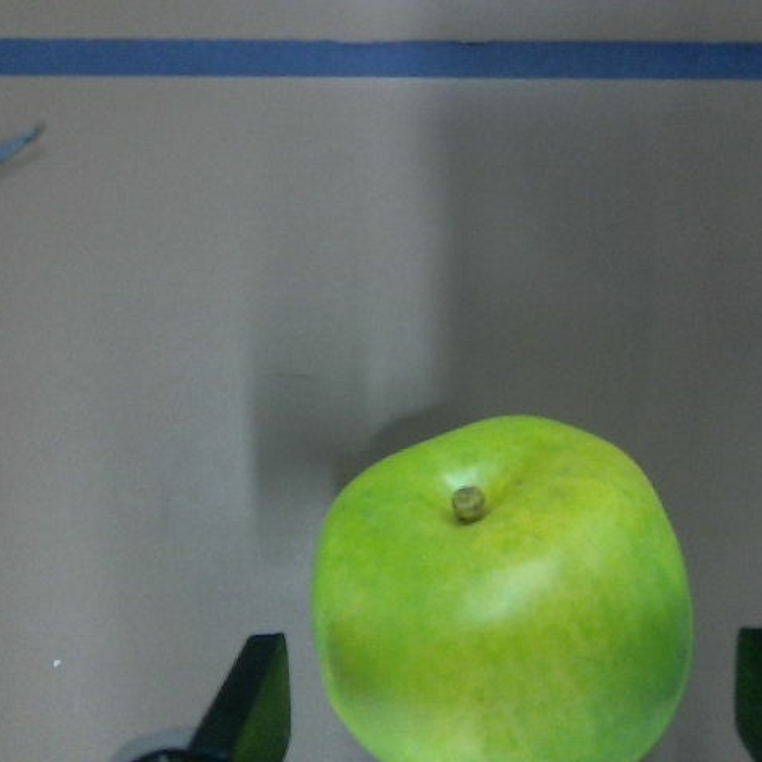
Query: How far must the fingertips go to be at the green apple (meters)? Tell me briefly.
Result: Approximately 0.028 m.
